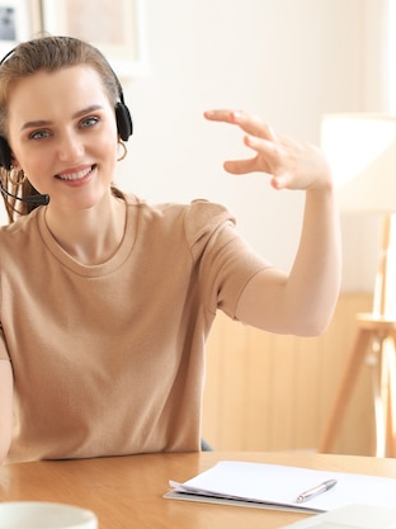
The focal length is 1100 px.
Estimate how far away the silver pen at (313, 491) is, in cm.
143.6
